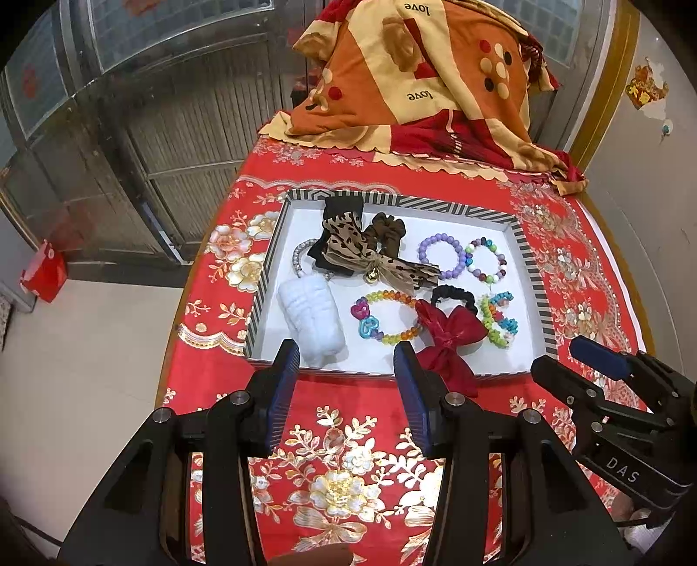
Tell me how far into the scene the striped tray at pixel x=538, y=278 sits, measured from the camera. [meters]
About 0.28 meters.
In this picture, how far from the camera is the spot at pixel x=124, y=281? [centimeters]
About 122 centimeters.
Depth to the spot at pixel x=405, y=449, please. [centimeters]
About 21 centimeters.
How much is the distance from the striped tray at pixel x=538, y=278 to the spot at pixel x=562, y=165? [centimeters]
About 44 centimeters.
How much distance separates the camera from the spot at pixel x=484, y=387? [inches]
About 10 inches.
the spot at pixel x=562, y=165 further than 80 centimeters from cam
No.
